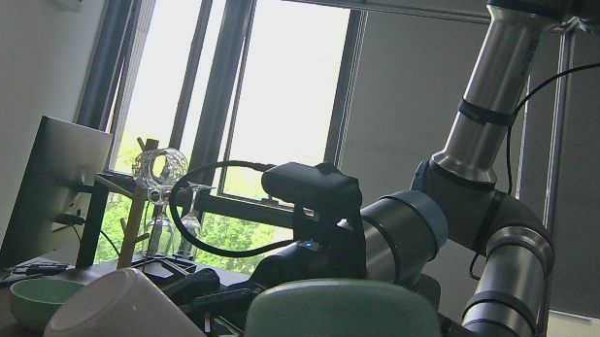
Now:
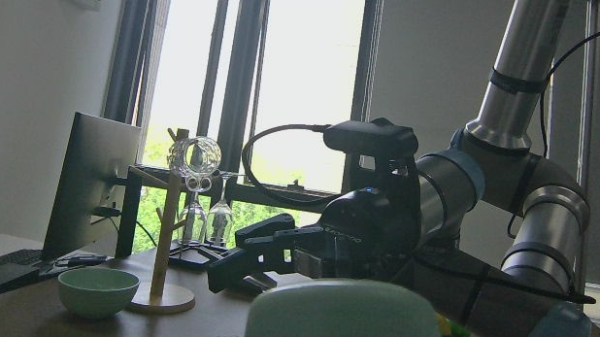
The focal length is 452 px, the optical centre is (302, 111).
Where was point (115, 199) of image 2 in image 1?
[79, 206]
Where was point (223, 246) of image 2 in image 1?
[191, 259]
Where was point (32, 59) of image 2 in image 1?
[6, 57]
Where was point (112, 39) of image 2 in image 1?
[91, 41]
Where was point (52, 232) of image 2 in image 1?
[10, 239]
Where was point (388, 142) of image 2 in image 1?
moved
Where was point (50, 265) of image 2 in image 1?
[7, 272]
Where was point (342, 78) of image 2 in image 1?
[322, 94]
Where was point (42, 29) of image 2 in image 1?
[19, 27]
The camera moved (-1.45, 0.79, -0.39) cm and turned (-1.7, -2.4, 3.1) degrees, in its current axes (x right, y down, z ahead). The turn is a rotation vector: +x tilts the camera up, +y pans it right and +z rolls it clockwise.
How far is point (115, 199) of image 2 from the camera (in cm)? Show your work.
Match in image 1: (79, 206)
Lens distortion: small
Corrected for the turn = (79, 206) rotated by (1.7, 2.4, -3.1) degrees = (108, 201)
Shift in x = 108 - 115 = -7 px, too small to triangulate
Estimated depth ≈ 127.7 cm
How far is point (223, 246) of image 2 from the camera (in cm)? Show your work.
Match in image 1: (191, 259)
Lens distortion: small
Corrected for the turn = (191, 259) rotated by (1.7, 2.4, -3.1) degrees = (219, 248)
Shift in x = 219 - 223 = -4 px, too small to triangulate
Estimated depth ≈ 141.5 cm
